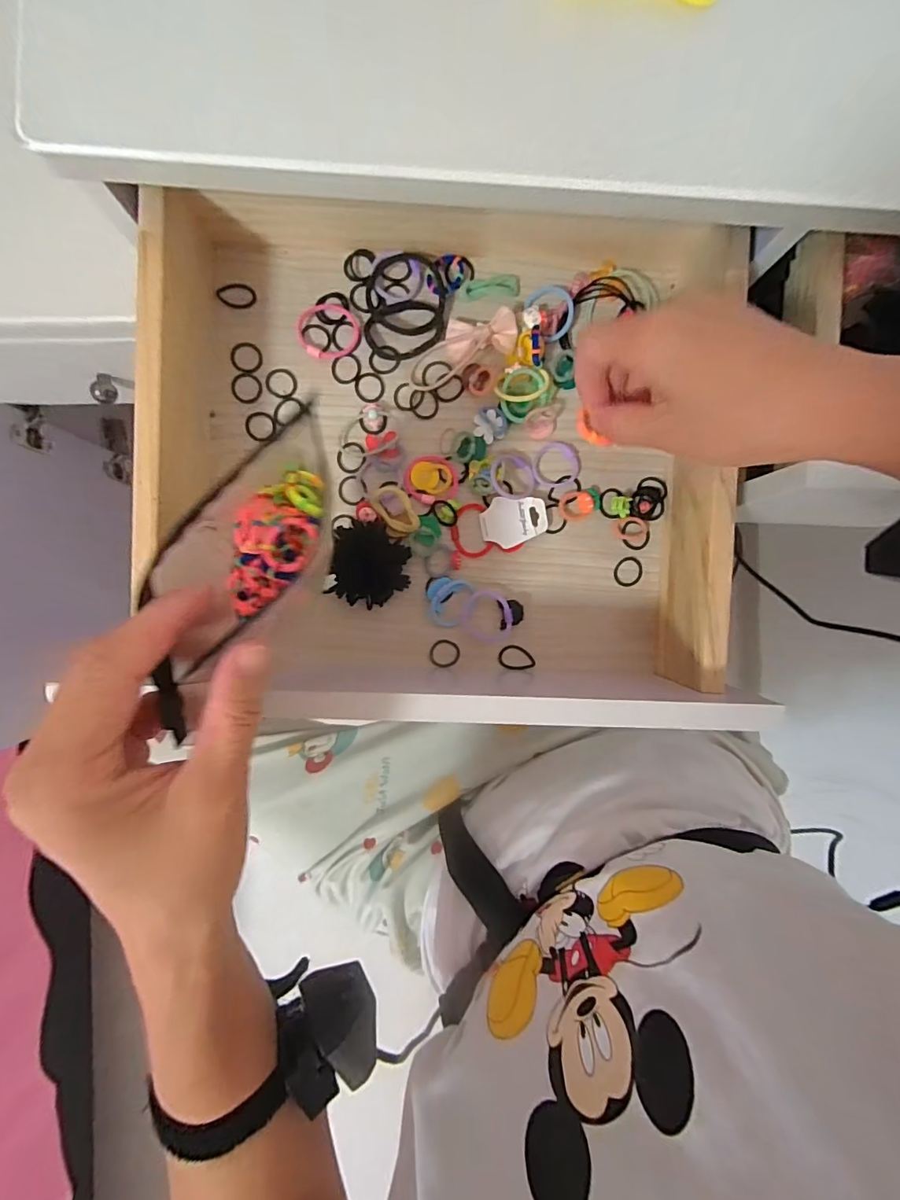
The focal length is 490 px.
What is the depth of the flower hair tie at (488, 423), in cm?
34.0
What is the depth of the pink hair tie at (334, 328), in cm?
33.7
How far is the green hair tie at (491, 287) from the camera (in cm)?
33.6
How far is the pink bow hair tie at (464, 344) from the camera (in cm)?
33.4
